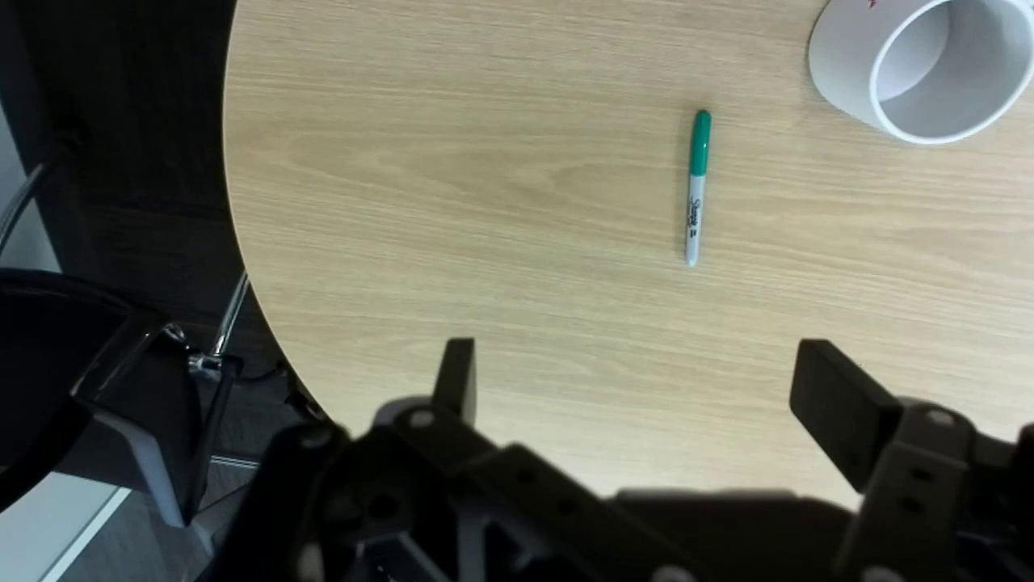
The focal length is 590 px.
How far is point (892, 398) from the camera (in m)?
0.125
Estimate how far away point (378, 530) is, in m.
0.112
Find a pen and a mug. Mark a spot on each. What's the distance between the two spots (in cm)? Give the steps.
Pen: at (701, 126), depth ≈ 45.7 cm
Mug: at (921, 63), depth ≈ 42.7 cm
Offset in the image plane ≈ 15.4 cm
Depth offset = 45.7 − 42.7 = 3.0 cm
Total distance = √(offset in the image plane² + depth offset²) = √(15.4² + 3.0²) = 15.7 cm
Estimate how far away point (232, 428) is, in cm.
179.2
